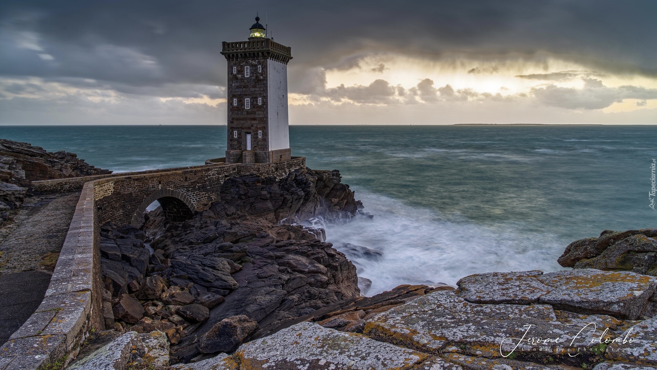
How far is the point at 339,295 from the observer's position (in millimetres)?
11602

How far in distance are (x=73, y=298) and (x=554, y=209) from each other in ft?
111

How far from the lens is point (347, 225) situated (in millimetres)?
25750

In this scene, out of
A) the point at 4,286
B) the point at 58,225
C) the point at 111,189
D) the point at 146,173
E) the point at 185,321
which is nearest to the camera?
the point at 4,286

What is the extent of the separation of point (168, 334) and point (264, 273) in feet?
15.0

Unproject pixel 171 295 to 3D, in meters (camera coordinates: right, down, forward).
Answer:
(-3.87, 2.72, 9.40)

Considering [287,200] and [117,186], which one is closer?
[117,186]

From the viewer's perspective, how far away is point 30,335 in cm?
376

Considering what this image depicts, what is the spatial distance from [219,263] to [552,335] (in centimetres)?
1018

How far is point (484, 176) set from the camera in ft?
158

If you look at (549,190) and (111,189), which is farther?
(549,190)

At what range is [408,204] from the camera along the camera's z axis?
108ft

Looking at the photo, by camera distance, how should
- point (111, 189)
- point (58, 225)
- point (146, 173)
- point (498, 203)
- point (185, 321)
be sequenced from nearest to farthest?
point (185, 321) → point (58, 225) → point (111, 189) → point (146, 173) → point (498, 203)

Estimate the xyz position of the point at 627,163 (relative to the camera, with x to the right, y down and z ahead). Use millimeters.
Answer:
(44537, -3132, 56656)

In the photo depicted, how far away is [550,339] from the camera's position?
2.98m

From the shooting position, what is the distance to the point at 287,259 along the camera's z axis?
517 inches

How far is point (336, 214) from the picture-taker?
86.5ft

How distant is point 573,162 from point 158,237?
216 ft

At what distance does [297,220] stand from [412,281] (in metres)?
9.10

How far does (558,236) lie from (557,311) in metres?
24.1

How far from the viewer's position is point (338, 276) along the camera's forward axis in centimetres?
1346

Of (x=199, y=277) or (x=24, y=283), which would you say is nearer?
(x=24, y=283)

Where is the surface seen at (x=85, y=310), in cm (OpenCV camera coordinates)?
(-283, 147, 444)
